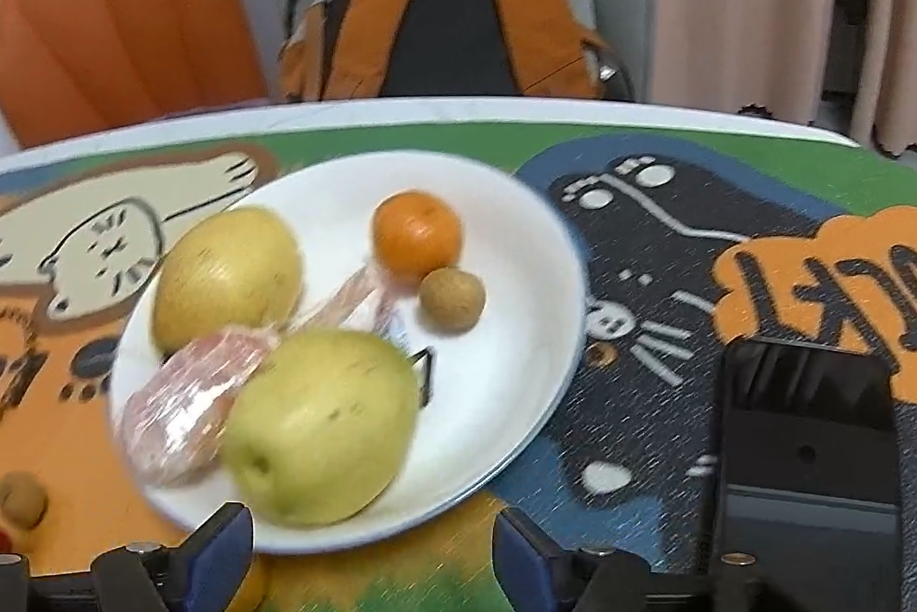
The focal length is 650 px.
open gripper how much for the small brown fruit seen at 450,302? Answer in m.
0.029 m.

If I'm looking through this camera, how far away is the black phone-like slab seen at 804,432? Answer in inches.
7.9 in.

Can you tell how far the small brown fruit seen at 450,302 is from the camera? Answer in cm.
26.2 cm.

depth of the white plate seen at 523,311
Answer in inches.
10.2 in.

